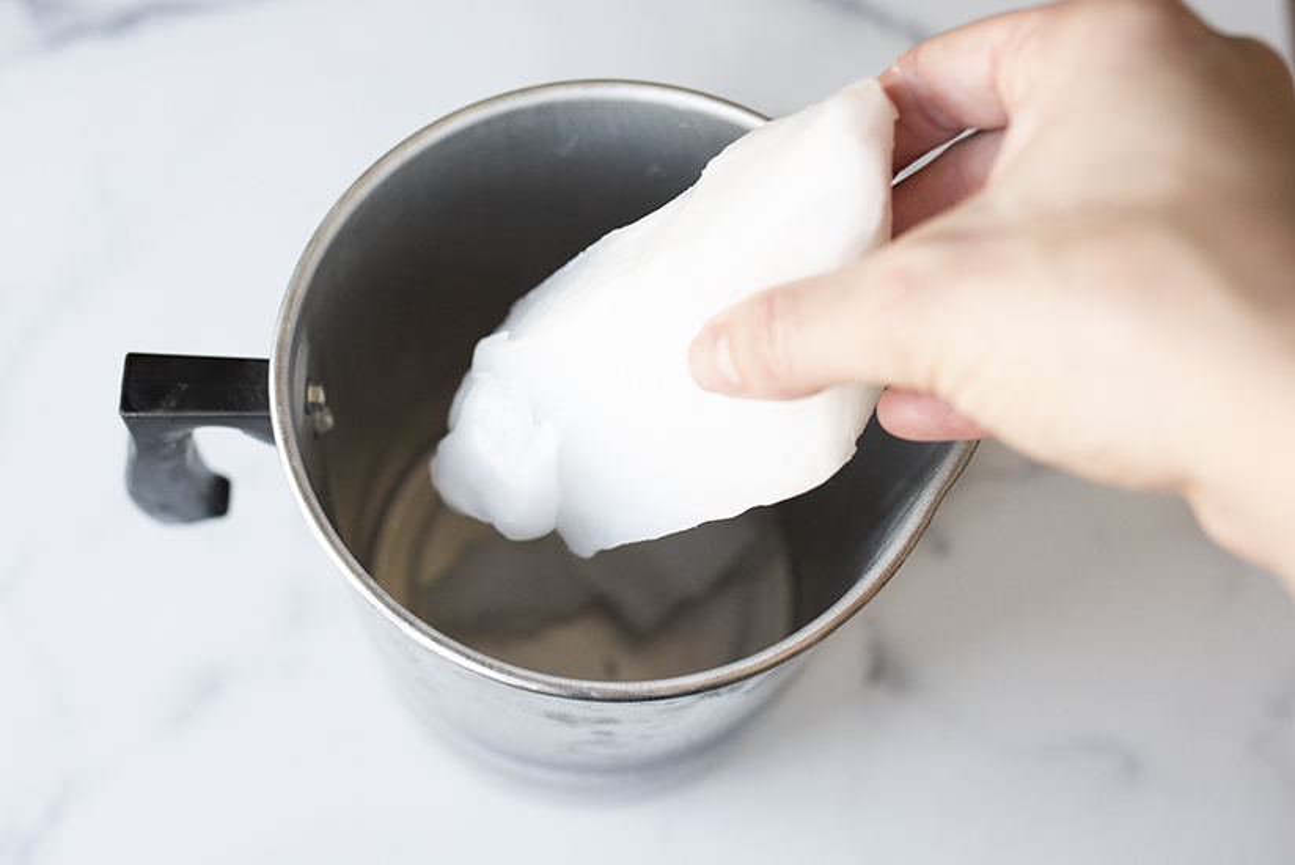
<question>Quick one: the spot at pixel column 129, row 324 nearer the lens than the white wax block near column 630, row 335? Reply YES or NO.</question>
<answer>NO</answer>
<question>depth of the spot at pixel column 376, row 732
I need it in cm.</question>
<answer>about 39.6 cm</answer>
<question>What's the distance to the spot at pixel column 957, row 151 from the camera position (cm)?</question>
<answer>about 34.3 cm</answer>
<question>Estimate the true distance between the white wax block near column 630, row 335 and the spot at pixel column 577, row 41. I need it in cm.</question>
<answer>about 16.5 cm</answer>
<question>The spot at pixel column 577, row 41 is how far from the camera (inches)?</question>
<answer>about 18.1 in</answer>
